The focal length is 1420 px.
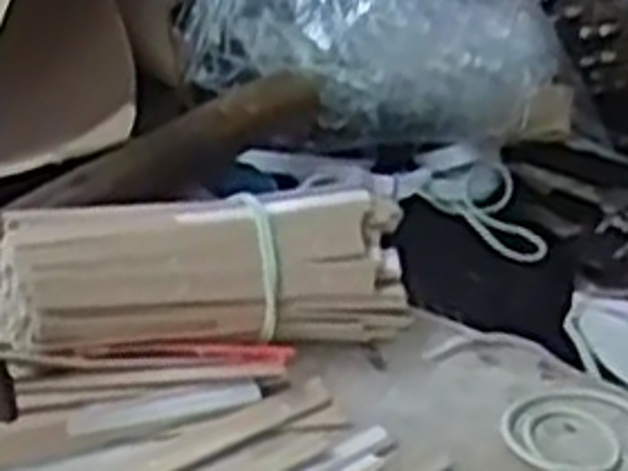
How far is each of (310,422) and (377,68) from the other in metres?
0.17

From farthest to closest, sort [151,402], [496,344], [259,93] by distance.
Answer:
1. [259,93]
2. [496,344]
3. [151,402]

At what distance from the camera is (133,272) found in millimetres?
397

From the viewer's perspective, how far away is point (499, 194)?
1.884 feet

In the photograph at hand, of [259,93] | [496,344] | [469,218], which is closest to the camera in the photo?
[496,344]

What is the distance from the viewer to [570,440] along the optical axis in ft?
1.35

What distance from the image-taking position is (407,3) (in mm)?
525

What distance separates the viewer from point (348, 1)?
0.53 m

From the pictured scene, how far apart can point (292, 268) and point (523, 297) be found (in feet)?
0.45

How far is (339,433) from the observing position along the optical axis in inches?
15.84

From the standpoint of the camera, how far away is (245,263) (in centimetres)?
40.8

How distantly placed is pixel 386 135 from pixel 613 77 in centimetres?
15.5

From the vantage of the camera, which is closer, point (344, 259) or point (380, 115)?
point (344, 259)

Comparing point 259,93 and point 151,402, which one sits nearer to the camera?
point 151,402

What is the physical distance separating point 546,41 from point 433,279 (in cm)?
10.5

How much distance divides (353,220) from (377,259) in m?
0.01

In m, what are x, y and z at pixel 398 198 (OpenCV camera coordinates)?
(0.033, -0.015, 0.564)

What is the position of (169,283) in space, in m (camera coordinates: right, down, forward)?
(-0.041, 0.013, 0.399)

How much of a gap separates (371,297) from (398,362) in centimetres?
2.9

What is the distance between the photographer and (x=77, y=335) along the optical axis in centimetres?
39.2

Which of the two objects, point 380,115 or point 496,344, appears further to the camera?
point 380,115

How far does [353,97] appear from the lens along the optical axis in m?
0.54

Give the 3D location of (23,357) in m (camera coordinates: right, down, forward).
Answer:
(-0.081, 0.034, 0.395)
